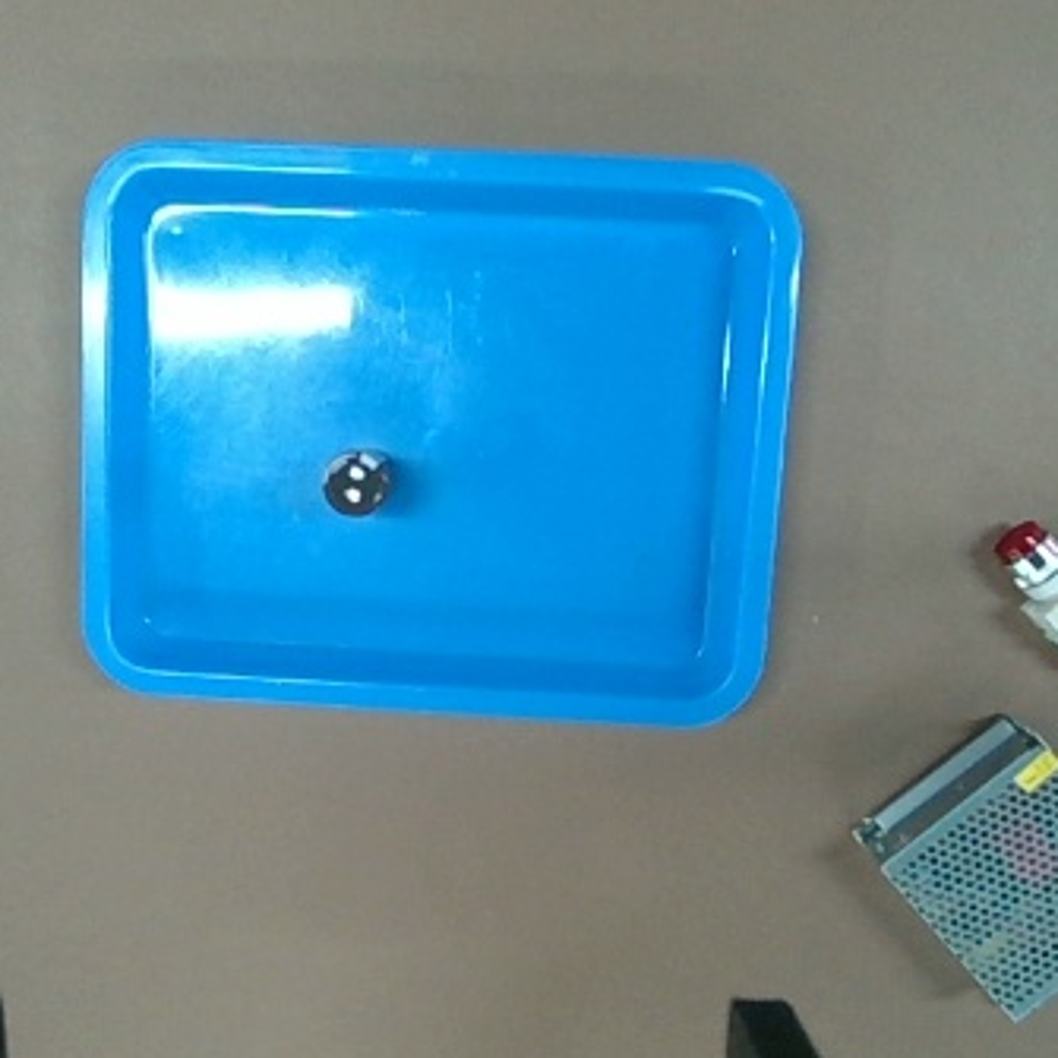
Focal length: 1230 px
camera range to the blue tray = 59.8 cm
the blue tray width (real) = 33.4 cm
